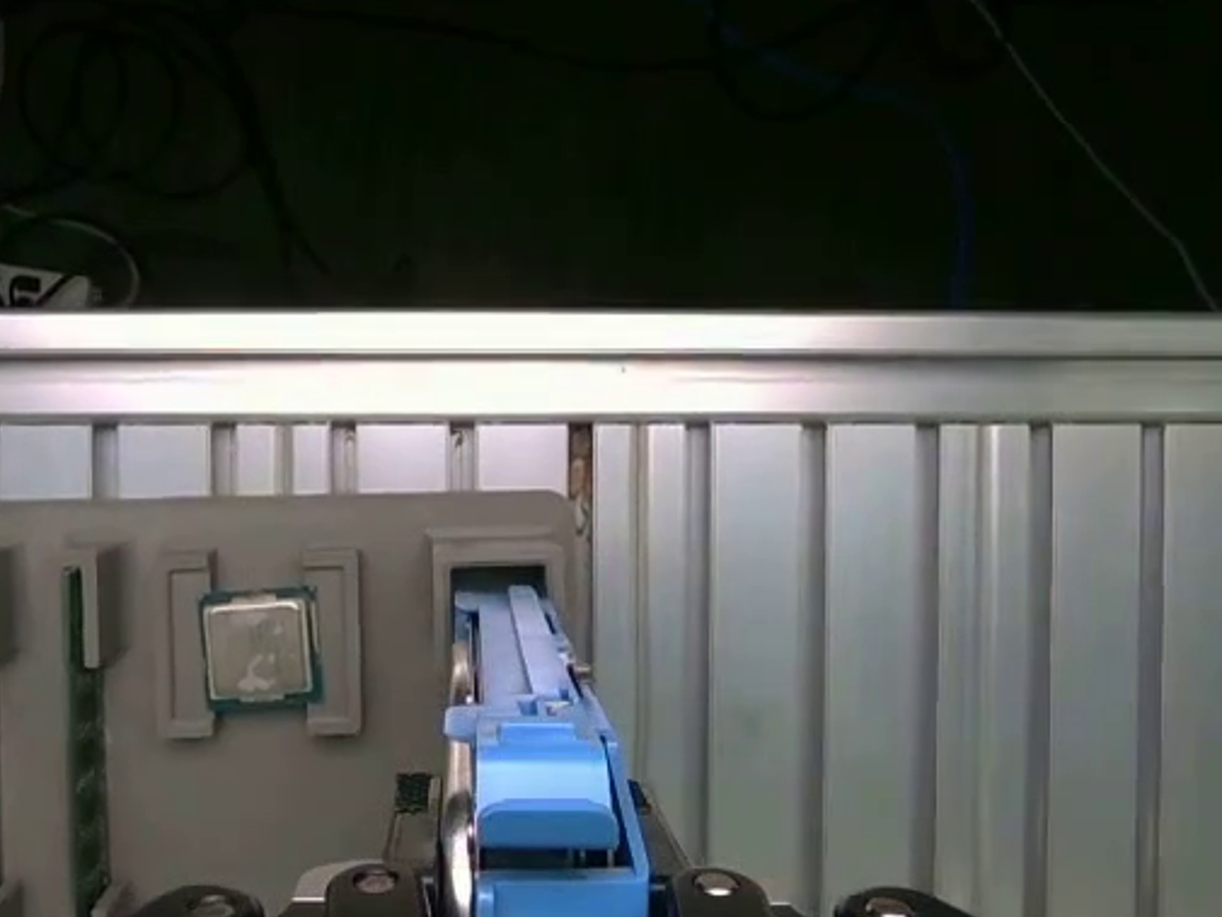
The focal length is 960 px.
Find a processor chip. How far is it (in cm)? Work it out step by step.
Location: (260, 635)
Edges: (256, 590), (264, 704)
Span in pixels = sqrt((264 - 256)^2 + (704 - 590)^2) = 114 px
True span ≈ 3.6 cm
Depth = focal length * true span / span in pixels = 960 * 3.6 / 114 = 30.3 cm
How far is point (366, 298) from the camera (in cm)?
115.8
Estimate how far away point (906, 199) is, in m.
1.170
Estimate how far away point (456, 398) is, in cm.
32.3
